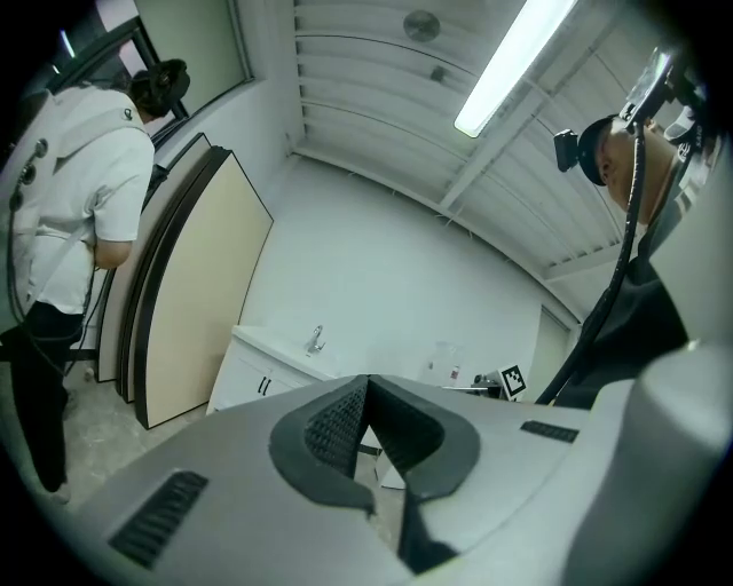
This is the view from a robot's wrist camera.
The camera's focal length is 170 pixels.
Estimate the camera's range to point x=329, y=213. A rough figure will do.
approx. 1.8 metres
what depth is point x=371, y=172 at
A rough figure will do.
approx. 1.8 metres
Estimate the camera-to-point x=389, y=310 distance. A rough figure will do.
approx. 1.7 metres
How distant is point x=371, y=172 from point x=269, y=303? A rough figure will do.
approx. 1.8 metres
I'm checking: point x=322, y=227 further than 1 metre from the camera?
yes
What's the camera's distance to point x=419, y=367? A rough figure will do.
approx. 1.6 metres
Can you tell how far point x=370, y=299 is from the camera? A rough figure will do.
approx. 1.7 metres
